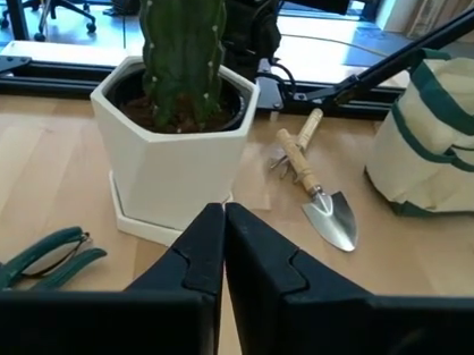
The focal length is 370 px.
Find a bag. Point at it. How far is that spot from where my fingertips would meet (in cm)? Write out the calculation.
Where the fingertips would meet: pixel (221, 218), depth ~ 11.0 cm
Bag: pixel (457, 161), depth ~ 34.2 cm
Ahead = object depth - fingertip depth = 34.2 - 11.0 = 23.2 cm
Right of the fingertips ~ 24.5 cm
Down from the fingertips ~ -1.2 cm
Total distance = sqrt(ahead**2 + right**2 + down**2) = sqrt(23.2**2 + 24.5**2 + (-1.2)**2) = 33.8 cm
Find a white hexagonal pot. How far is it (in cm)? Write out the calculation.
Location: (175, 168)
Edge pixels: (99, 127), (237, 168)
Apparent size = sqrt((237 - 99)**2 + (168 - 127)**2) = 144 px
True size ~ 12.0 cm
Distance = focal length * true size / apparent size = 370 * 12.0 / 144 = 30.8 cm
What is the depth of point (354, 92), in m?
0.53
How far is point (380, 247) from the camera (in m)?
0.37
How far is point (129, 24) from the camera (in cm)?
281.7
